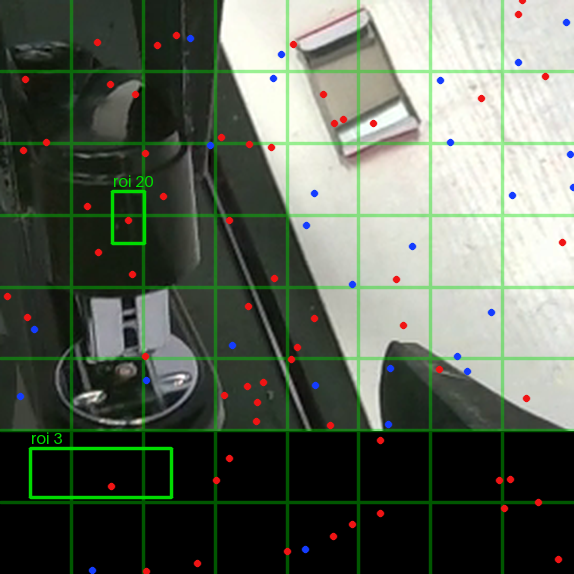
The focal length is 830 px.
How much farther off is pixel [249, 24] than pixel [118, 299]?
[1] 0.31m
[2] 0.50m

[1] 0.31m

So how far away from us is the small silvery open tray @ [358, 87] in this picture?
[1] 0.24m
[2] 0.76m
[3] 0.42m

[3] 0.42m

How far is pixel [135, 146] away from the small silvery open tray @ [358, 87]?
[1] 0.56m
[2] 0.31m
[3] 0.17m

[2] 0.31m

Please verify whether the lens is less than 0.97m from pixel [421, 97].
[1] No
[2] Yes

[2] Yes

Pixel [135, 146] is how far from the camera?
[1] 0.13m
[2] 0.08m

[1] 0.13m

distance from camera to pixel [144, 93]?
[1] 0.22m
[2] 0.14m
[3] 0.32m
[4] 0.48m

[2] 0.14m

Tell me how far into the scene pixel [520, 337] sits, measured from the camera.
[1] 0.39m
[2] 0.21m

[1] 0.39m

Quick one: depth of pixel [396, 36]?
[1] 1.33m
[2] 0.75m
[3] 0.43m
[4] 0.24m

[3] 0.43m

